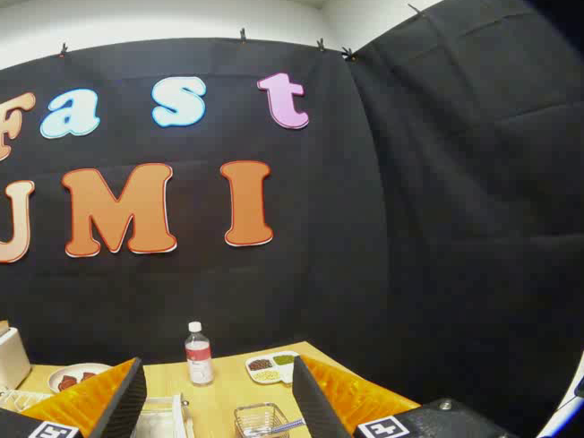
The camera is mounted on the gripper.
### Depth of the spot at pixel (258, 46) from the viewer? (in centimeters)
It's about 95.3 cm away.

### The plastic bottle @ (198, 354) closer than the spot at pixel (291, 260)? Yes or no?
Yes.

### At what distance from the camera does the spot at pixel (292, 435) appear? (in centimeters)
35.4 cm.

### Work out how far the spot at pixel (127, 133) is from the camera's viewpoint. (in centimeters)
I'd estimate 73.5 cm.

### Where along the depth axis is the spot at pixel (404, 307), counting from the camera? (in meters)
0.889 m.

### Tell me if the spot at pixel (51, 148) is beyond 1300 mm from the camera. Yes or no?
No.

